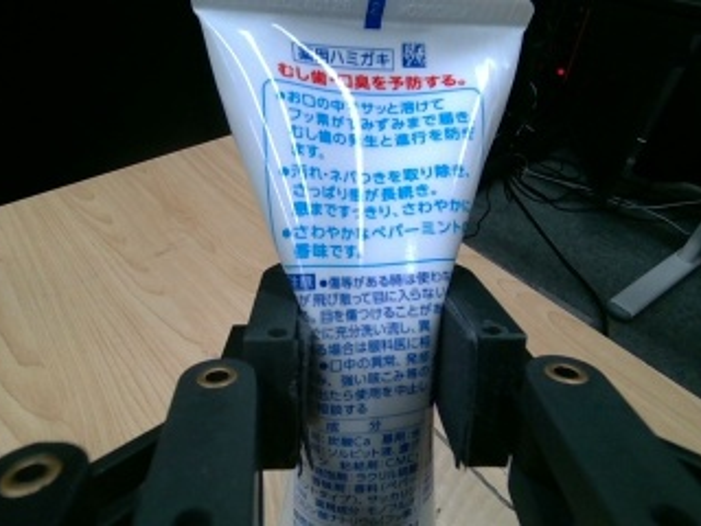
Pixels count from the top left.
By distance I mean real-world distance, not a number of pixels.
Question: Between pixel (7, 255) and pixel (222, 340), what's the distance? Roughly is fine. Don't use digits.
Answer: two hundred seventeen millimetres

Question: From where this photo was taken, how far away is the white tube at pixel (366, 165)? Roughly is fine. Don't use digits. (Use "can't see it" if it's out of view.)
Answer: seventy-nine millimetres

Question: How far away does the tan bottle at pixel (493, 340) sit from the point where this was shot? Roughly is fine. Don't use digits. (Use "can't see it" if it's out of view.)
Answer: can't see it

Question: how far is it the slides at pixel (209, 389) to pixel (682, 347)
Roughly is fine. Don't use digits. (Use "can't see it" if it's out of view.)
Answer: can't see it

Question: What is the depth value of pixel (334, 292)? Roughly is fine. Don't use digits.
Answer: eighty-two millimetres

